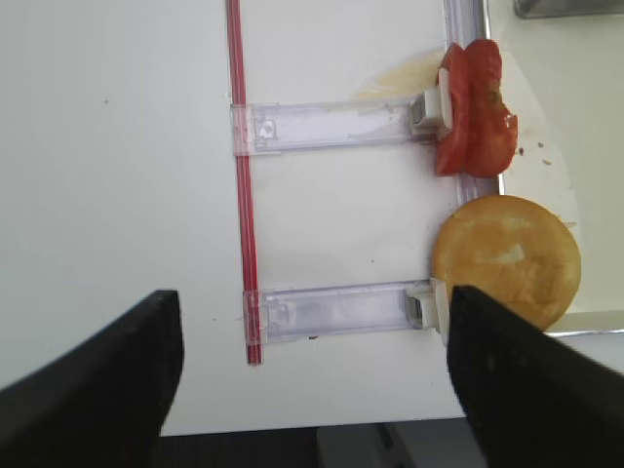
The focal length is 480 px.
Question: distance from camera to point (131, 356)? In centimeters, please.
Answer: Maybe 9.0 centimeters.

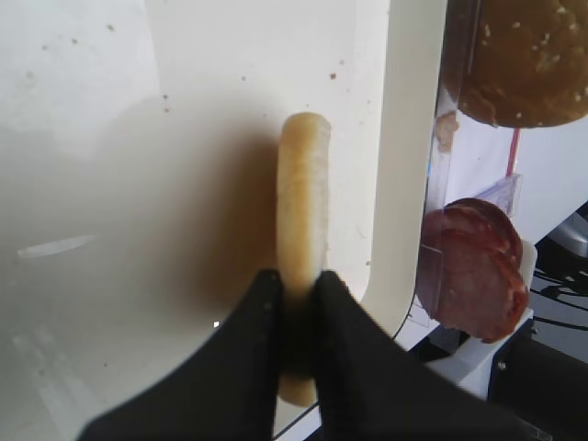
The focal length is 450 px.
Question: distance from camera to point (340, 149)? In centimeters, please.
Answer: Maybe 20.7 centimeters.

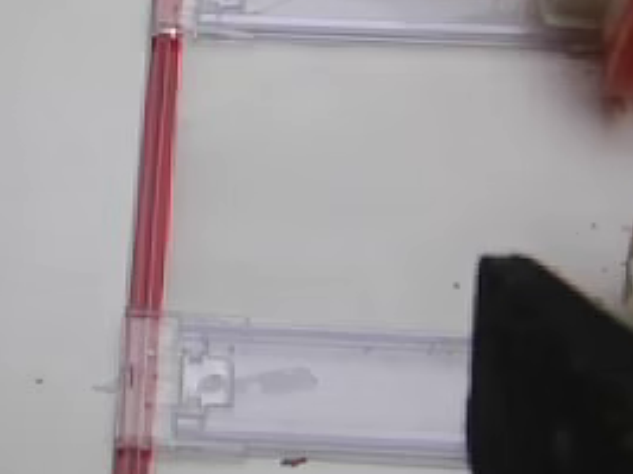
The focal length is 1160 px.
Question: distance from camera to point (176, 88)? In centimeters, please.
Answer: Maybe 38.2 centimeters.

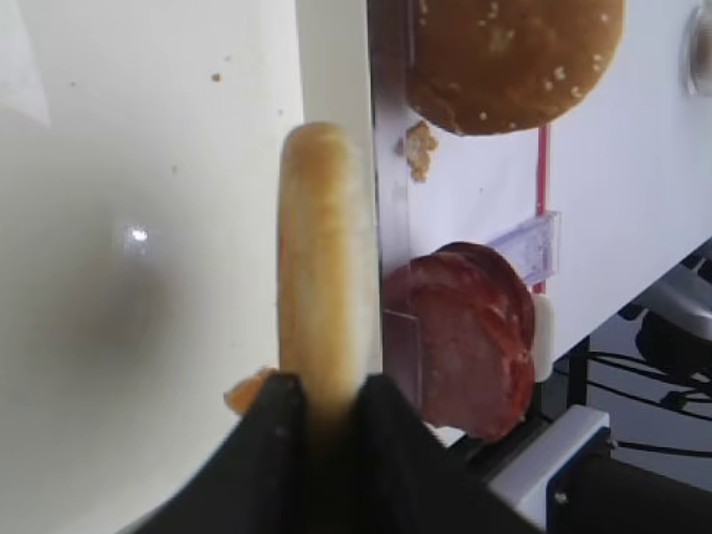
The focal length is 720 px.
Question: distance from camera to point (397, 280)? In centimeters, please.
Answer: Maybe 28.2 centimeters.

